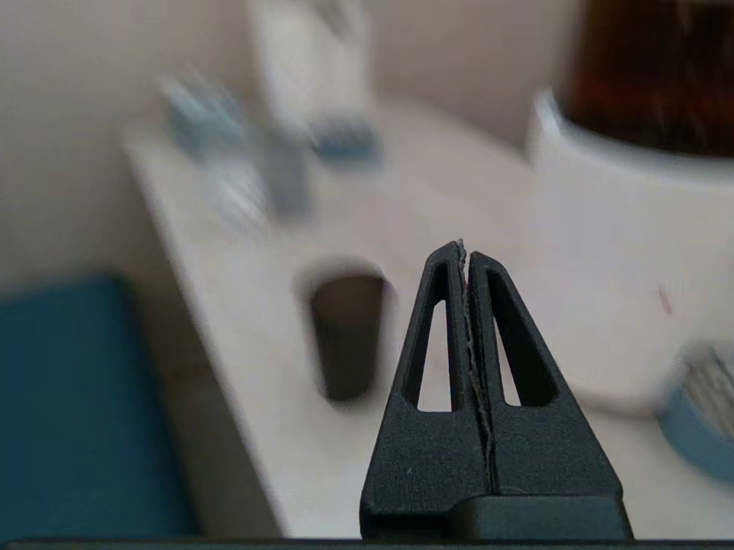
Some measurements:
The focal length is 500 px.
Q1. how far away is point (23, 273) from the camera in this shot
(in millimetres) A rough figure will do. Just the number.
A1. 1196

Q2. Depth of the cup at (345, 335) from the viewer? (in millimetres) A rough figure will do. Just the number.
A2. 412

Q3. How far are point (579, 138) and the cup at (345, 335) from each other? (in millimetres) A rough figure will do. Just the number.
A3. 236

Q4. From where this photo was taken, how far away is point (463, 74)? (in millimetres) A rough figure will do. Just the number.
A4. 1423

